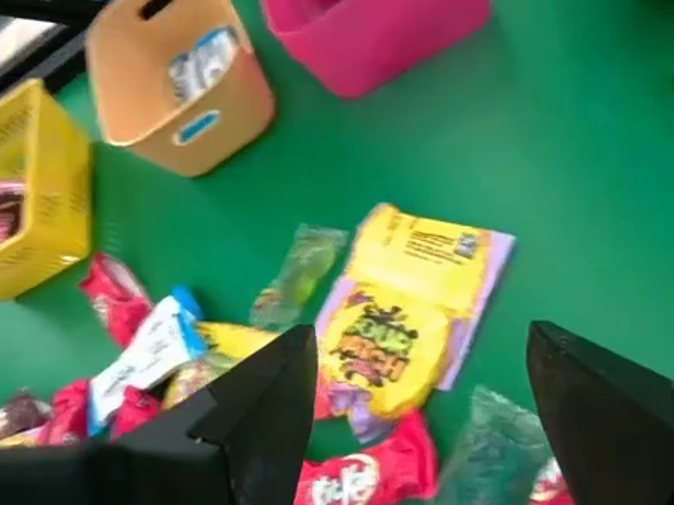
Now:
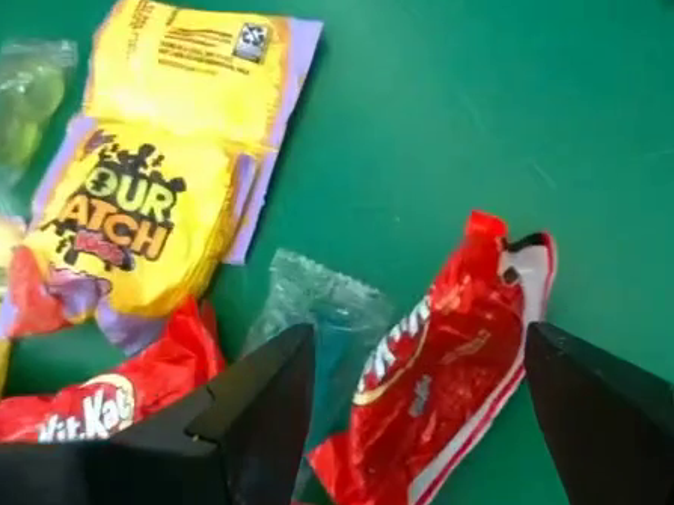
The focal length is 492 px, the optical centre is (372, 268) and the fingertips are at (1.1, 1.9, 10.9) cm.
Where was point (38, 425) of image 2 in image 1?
[312, 481]
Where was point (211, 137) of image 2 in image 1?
[436, 305]
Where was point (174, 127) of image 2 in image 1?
[412, 295]
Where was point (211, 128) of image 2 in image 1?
[436, 299]
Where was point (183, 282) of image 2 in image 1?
[411, 399]
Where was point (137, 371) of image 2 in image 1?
[379, 455]
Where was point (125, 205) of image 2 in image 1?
[380, 344]
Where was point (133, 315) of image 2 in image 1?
[378, 417]
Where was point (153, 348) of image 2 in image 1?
[389, 441]
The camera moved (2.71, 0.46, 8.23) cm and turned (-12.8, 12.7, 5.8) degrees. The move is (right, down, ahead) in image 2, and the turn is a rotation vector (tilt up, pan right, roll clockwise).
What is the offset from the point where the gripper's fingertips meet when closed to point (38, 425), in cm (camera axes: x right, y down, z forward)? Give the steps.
In image 1: (312, 481)
Lens distortion: small
Without the rotation = (312, 481) rotated by (12.8, -12.7, -5.8) degrees = (221, 377)
Parallax in x = 221 - 38 = 183 px
Pixels from centre = 221 - 372 = -151 px
Depth = (focal length × move right - pixels from centre × move ahead) / parallax = (492 × 2.71 - (-151) × 8.23) / 183 = (1333.32 - (-1242.73)) / 183 = 2576.05 / 183 = 14.1 cm
Right of the camera = (x - centre x) × depth / focal length = (38 - 372) × 14.1 / 492 = -9.6 cm
Down from the camera = (y - centre y) × depth / focal length = (425 - 268) × 14.1 / 492 = 4.5 cm
Offset = (right, down, depth) - fingertips = (-9.6, 4.5, 14.1) - (1.1, 1.9, 10.9) = (-10.7, 2.6, 3.2) cm
Is that point where the fingertips would close? no
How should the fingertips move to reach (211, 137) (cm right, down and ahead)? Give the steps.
In image 1: (436, 305)
Lens distortion: small
Without the rotation = (436, 305) rotated by (12.8, -12.7, -5.8) degrees = (324, 193)
Parallax in x = 324 - 211 = 113 px
Pixels from centre = 324 - 372 = -48 px
Depth = (focal length × move right - pixels from centre × move ahead) / parallax = (492 × 2.71 - (-48) × 8.23) / 113 = (1333.32 - (-395.04)) / 113 = 1728.36 / 113 = 15.3 cm
Right of the camera = (x - centre x) × depth / focal length = (211 - 372) × 15.3 / 492 = -5.0 cm
Down from the camera = (y - centre y) × depth / focal length = (137 - 268) × 15.3 / 492 = -4.1 cm
Offset = (right, down, depth) - fingertips = (-5.0, -4.1, 15.3) - (1.1, 1.9, 10.9) = (-6.1, -6.0, 4.4) cm
Is that point where the fingertips would close? no
